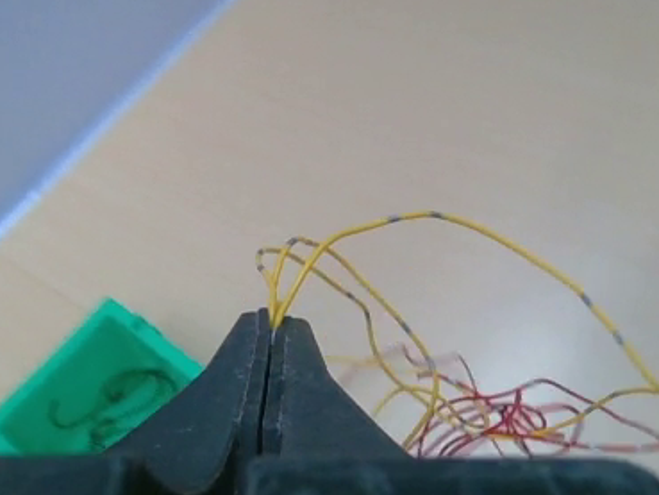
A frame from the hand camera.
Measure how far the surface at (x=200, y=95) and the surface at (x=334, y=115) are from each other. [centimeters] 15.1
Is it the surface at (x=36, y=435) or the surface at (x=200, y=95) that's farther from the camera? surface at (x=200, y=95)
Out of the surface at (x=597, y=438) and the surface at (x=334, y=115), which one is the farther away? surface at (x=334, y=115)
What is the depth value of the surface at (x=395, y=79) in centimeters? 69.6
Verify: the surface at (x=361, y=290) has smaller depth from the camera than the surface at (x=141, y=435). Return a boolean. False
